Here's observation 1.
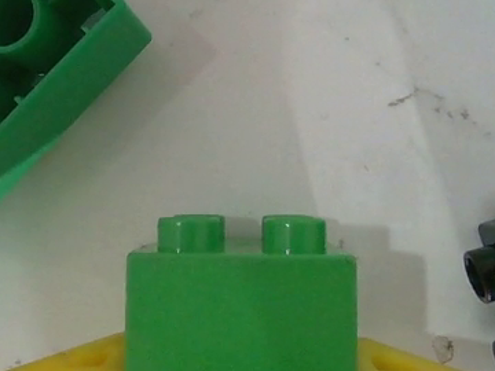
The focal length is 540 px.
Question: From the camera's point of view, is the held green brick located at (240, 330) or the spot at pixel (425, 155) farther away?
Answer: The spot at pixel (425, 155) is further.

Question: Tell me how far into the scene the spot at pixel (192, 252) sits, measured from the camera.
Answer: It's about 3.1 inches away.

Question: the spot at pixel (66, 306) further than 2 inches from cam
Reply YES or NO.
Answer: YES

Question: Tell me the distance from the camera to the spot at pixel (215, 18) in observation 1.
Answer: About 4.3 inches from the camera.

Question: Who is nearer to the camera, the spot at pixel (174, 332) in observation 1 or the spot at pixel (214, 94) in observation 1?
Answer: It's the spot at pixel (174, 332) in observation 1.

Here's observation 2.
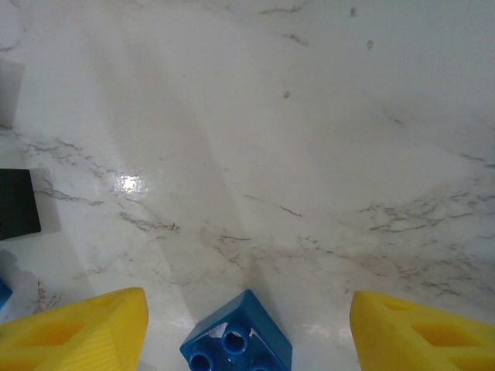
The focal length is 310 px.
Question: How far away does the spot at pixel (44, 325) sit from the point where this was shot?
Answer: It's about 2.7 inches away.

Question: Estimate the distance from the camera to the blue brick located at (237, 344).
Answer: Roughly 4.3 inches from the viewpoint.

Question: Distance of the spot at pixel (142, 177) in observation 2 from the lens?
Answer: About 5.4 inches from the camera.

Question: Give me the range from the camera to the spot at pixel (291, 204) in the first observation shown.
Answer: About 4.2 inches.

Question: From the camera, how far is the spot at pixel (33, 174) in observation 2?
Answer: Depth: 5.8 inches.

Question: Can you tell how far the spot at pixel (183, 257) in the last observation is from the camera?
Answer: Somewhere near 5.3 inches.

